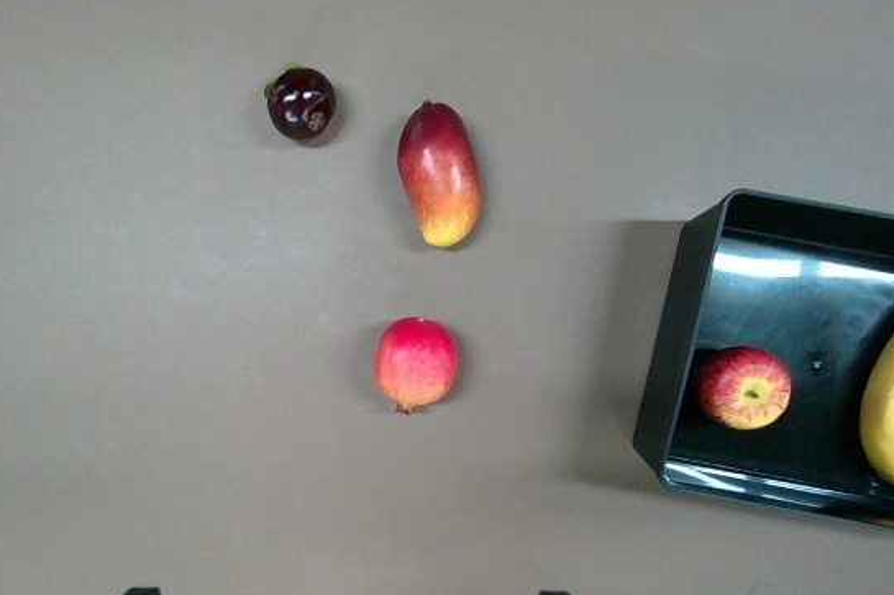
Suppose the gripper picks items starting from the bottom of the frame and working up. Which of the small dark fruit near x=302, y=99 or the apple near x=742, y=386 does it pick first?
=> the apple
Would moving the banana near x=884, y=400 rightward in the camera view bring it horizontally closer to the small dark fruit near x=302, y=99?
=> no
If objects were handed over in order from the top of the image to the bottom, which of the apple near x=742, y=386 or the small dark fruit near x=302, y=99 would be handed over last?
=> the apple
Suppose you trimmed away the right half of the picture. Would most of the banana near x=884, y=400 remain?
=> no
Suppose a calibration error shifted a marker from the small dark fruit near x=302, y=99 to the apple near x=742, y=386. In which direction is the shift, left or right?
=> right
